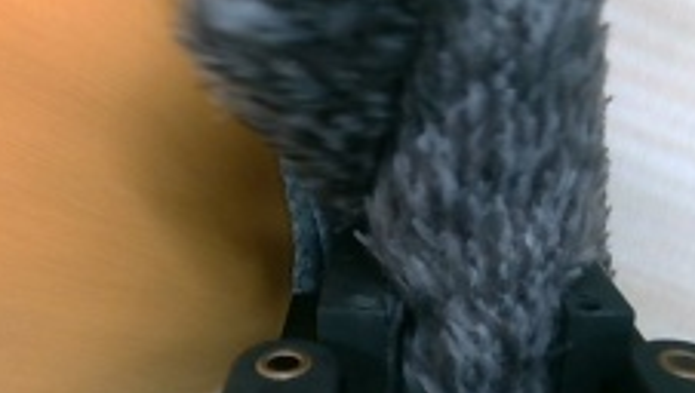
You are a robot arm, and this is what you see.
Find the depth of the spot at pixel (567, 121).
I'd estimate 7.3 centimeters.

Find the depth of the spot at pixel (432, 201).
I'd estimate 7.2 centimeters.

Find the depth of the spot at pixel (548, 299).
I'd estimate 7.2 centimeters.

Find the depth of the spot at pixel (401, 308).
I'd estimate 7.5 centimeters.

